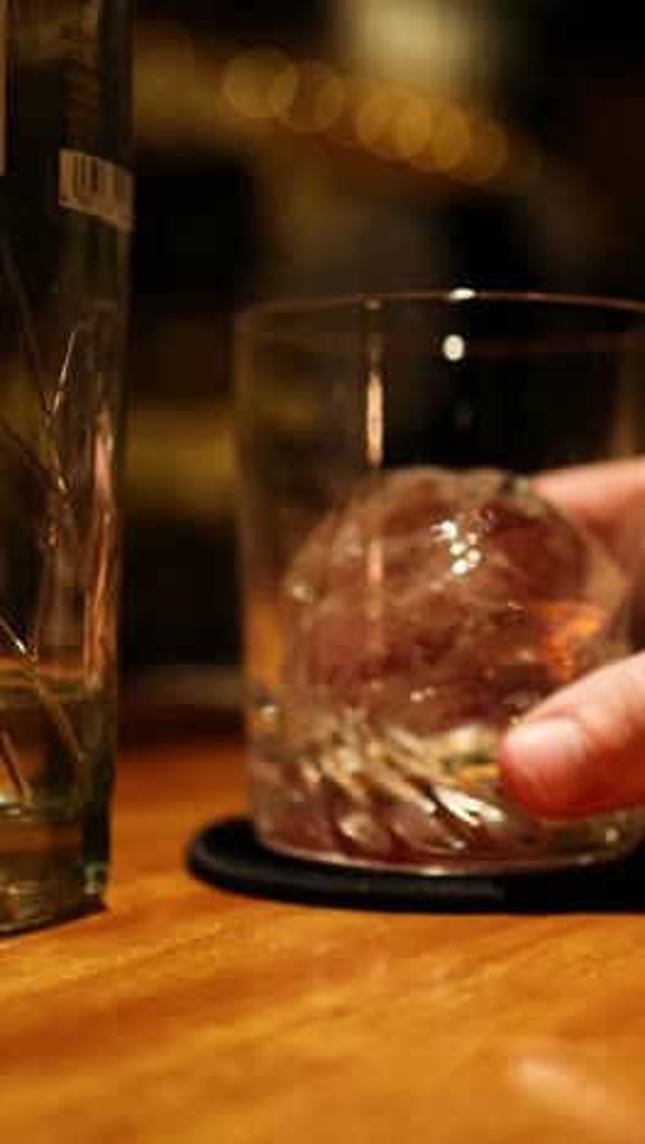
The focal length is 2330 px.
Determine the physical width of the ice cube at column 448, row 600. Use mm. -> approx. 63mm
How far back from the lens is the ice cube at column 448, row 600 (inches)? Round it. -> approx. 17in
